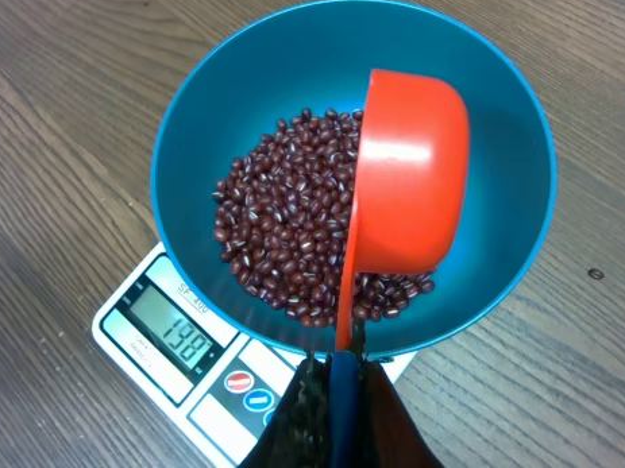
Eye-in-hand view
The width across the display at pixel [164, 318] works out to 1.9 cm.
The longest measurement of the display at pixel [164, 318] is around 5.0 cm.
Taking depth into account, the display at pixel [164, 318] and the bowl at pixel [293, 64] are 15.9 cm apart.
The distance between the lens and the scale at pixel [212, 375] is 23.5 cm.
